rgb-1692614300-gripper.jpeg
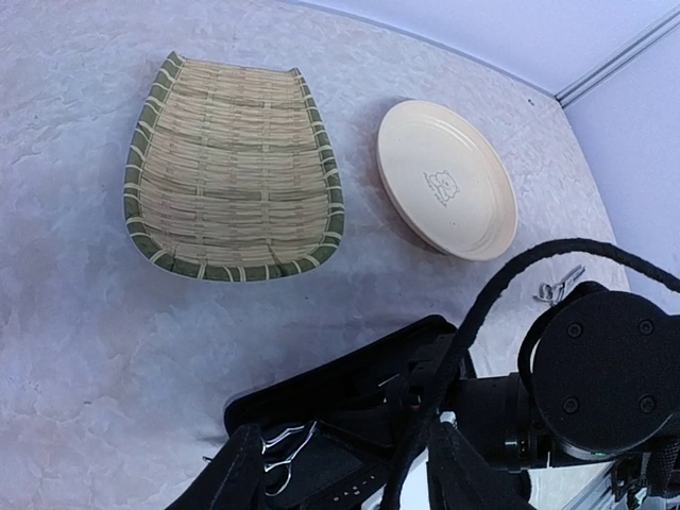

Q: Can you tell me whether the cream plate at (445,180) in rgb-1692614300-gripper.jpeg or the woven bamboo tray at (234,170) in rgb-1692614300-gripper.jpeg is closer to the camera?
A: woven bamboo tray
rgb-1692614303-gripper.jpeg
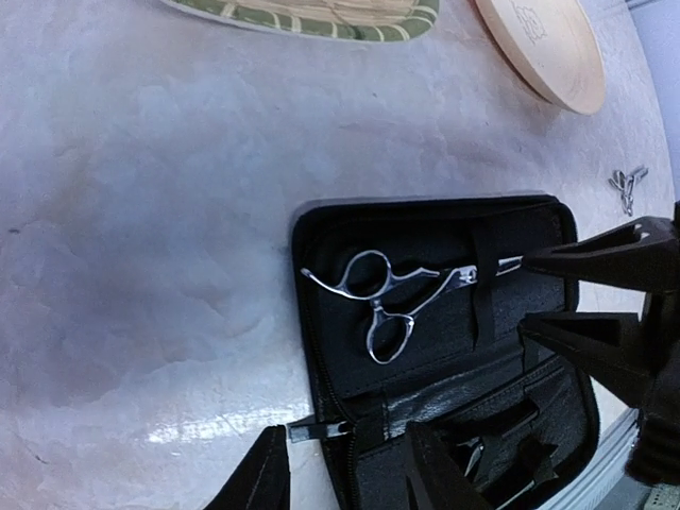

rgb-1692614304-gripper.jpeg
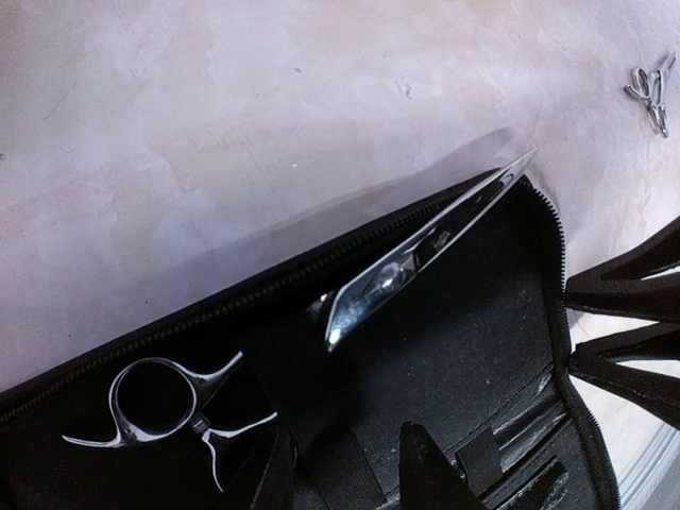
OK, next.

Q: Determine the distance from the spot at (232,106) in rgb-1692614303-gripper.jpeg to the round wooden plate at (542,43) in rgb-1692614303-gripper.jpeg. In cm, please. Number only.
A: 28.8
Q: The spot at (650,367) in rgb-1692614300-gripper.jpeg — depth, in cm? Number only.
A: 10.3
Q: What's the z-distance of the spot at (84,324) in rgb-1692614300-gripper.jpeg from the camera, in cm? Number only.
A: 21.6
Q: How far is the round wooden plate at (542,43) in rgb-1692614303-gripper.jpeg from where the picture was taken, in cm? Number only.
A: 27.0
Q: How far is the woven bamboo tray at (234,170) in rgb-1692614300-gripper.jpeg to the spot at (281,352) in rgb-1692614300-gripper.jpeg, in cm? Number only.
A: 15.2
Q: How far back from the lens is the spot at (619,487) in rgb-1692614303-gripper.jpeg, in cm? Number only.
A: 38.0
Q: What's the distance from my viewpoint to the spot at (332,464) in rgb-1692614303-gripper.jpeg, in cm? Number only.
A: 16.7
